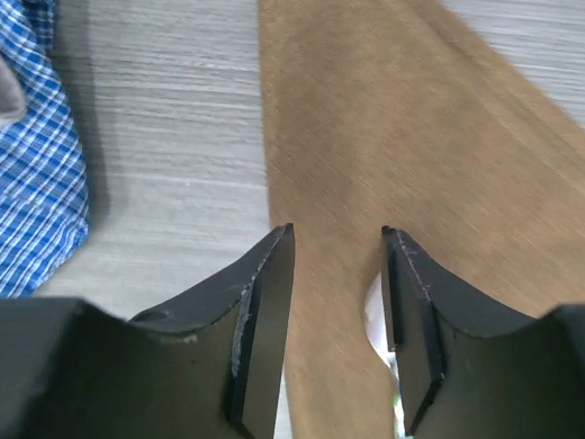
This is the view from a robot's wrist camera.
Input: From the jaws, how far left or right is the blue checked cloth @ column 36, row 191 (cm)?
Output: The sideways correction needed to align the end effector with the blue checked cloth @ column 36, row 191 is 12.8 cm to the left.
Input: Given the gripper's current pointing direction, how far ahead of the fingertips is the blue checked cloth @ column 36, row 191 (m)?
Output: Along the gripper's pointing direction, the blue checked cloth @ column 36, row 191 lies ahead of the fingertips by 0.033 m.
